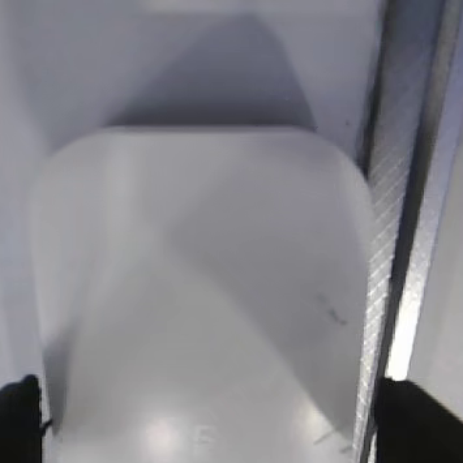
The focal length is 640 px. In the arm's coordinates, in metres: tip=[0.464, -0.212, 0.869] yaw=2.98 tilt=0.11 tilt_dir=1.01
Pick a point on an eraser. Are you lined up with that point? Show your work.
Eraser: pixel (201, 365)
Going straight down, the gripper lands at: (206, 402)
Gap right in the picture ≈ -0.001 m
Gap up in the picture ≈ 0.007 m
Picture right, in the arm's axes = (cos(yaw), sin(yaw)) = (cos(2.98), sin(2.98)) = (-0.987, 0.161)
Picture up, in the arm's axes = (-sin(yaw), cos(yaw)) = (-0.161, -0.987)
Move = gap right · picture right + gap up · picture up = -0.001 · (-0.987, 0.161) + 0.007 · (-0.161, -0.987) = (0.000, -0.007) m
Target = tip + move = (0.464, -0.212) + (0.000, -0.007) = (0.464, -0.219) m
Distance to move = √(0.000² + (-0.007)²) = 0.007 m
Lined up (within 0.02 m)? 0.007 < 0.02, so yes
